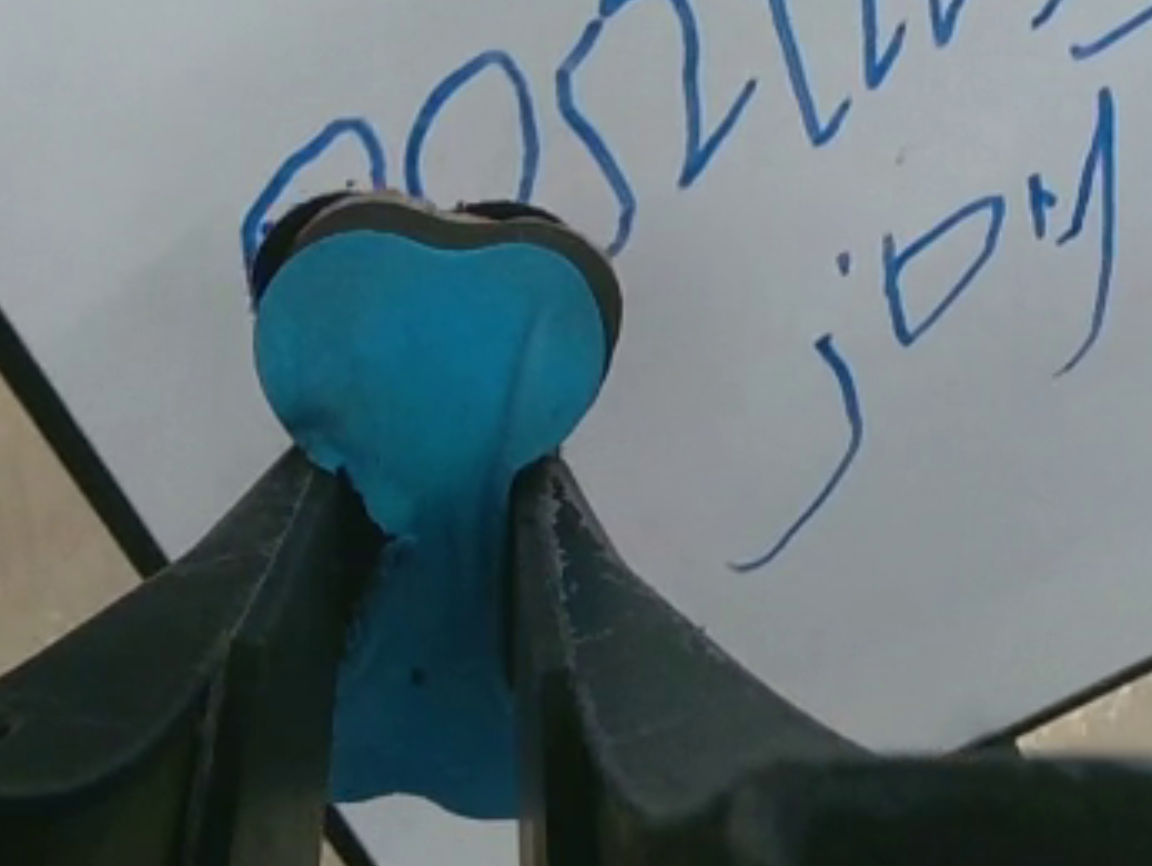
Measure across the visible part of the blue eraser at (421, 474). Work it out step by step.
Real size ≈ 6.3 cm
Edges: (396, 792), (442, 211)
Size in pixels = √((442 − 396)² + (792 − 211)²) = 583 px
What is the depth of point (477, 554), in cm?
13.1
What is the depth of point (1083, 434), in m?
0.283
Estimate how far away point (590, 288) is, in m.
0.129
